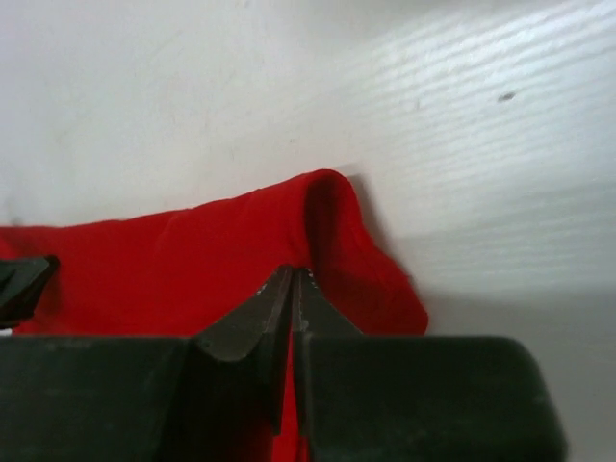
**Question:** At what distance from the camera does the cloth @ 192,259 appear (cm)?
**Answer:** 21.6 centimetres

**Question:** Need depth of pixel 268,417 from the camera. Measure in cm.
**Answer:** 7.3 centimetres

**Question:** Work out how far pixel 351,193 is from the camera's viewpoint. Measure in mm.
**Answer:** 146 millimetres

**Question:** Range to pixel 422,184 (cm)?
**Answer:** 13.5 centimetres

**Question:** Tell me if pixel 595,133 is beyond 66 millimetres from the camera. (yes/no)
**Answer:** yes

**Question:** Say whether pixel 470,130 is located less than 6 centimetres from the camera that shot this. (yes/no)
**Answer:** no

